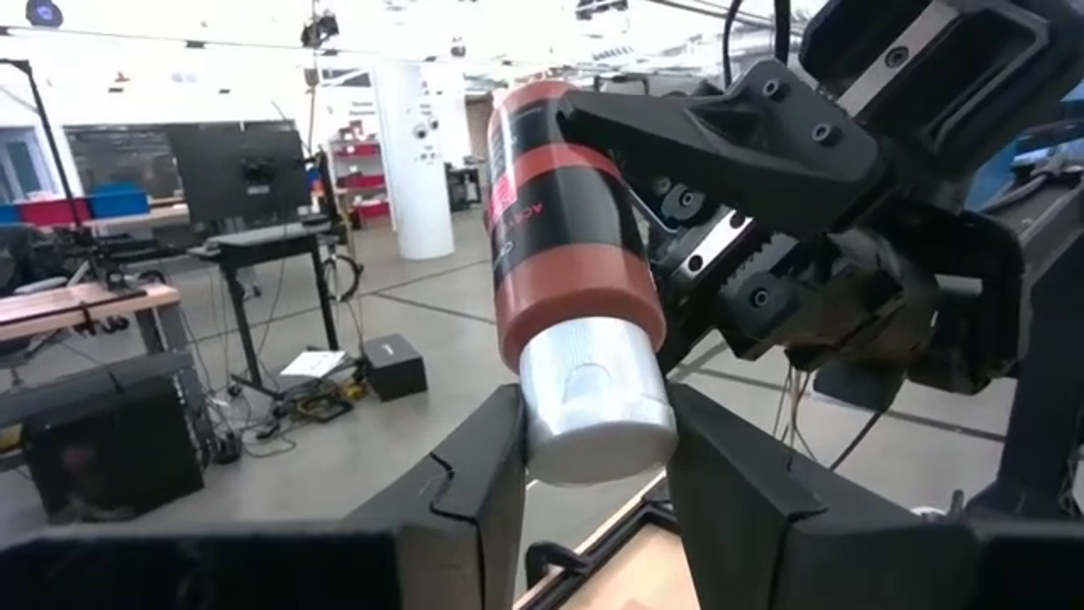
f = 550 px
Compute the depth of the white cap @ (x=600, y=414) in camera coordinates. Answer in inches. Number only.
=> 3.6
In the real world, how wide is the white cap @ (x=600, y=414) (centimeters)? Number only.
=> 2.5
